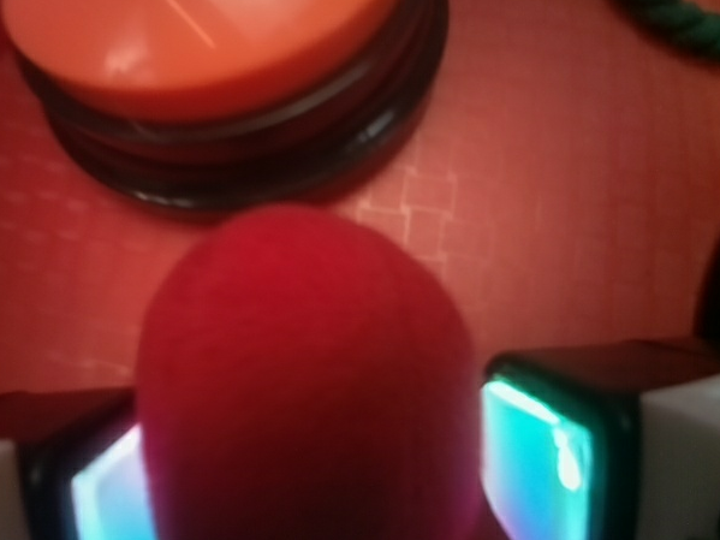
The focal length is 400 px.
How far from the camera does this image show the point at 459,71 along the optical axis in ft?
0.270

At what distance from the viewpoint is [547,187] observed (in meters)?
0.078

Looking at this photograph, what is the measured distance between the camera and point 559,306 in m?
0.074

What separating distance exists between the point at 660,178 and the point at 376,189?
5.8 cm

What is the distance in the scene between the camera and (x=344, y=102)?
2.45 inches

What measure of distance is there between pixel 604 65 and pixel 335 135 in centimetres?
6.3

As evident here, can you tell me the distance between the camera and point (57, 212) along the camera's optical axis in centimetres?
7.5

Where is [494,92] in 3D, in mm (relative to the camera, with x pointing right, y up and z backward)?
(28, 37, -82)

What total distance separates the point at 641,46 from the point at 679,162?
2.8 cm

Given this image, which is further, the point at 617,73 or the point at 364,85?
the point at 617,73

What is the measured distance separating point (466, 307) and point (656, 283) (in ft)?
0.122

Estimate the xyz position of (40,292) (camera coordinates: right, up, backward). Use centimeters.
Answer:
(-6.4, -0.5, -7.2)

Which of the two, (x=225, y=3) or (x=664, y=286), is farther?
(x=664, y=286)

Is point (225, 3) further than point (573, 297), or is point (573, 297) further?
point (573, 297)

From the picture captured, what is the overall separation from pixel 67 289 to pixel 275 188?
0.047 metres

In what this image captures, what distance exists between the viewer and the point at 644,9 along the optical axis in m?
0.084

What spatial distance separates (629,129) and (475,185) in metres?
0.036

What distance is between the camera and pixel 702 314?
74 millimetres

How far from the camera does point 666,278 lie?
0.075 meters

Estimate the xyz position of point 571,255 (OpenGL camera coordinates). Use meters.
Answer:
(0.040, 0.003, -0.076)

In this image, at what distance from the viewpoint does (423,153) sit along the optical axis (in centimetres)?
7.9
